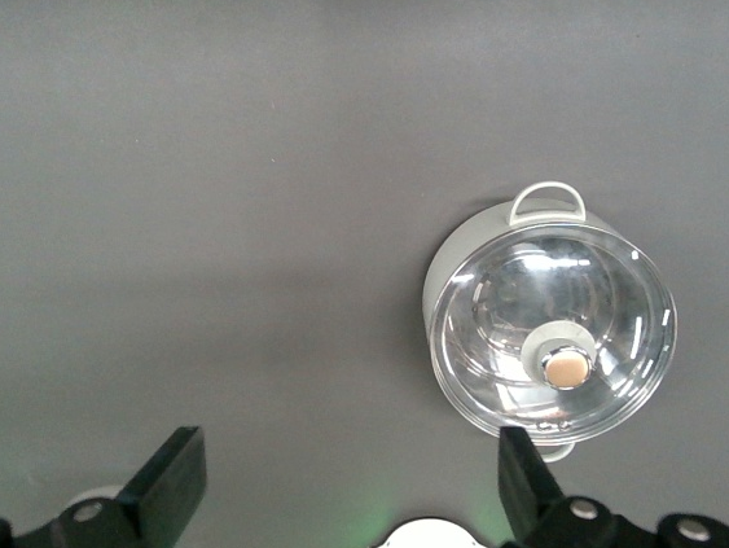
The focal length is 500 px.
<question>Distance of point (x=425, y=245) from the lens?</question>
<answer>That's 60.9cm.</answer>
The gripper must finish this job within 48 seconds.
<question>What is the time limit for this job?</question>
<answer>The time limit is 48 seconds.</answer>
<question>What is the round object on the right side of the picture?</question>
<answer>It is a white cooking pot with a clear lid.</answer>
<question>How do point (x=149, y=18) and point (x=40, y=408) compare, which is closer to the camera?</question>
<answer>I'd say point (x=149, y=18).</answer>
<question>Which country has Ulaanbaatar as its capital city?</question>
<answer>Ulaanbaatar is the capital of Mongolia.</answer>
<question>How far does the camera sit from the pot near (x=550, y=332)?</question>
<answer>Maybe 45.4cm.</answer>
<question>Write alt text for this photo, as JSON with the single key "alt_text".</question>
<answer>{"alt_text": "A white pot with a clear lid on a plain grey surface, with black gripper fingers at the bottom edge."}</answer>
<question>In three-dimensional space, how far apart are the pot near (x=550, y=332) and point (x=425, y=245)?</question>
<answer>I'd say 20.3cm.</answer>
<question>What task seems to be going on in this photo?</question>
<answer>The gripper seems to be positioned near a lidded pot, perhaps to pick up the pot or its lid, though it isn't holding anything yet.</answer>
